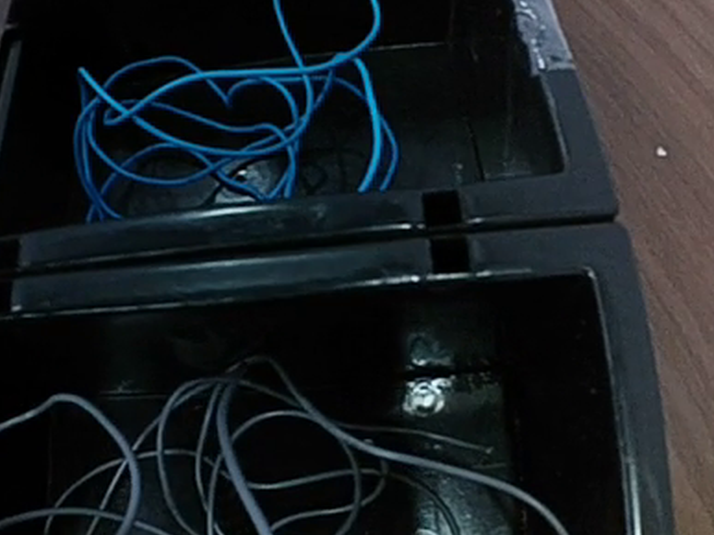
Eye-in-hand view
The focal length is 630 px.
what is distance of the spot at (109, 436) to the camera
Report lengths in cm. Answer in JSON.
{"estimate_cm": 17.5}

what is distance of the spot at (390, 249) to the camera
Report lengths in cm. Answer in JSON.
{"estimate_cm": 11.1}

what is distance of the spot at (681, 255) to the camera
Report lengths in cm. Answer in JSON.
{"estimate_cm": 19.0}

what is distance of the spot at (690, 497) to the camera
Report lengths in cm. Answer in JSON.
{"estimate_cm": 16.2}

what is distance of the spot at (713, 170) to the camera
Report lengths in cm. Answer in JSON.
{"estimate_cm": 20.0}

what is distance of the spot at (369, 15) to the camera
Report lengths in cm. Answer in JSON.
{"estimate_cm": 20.2}

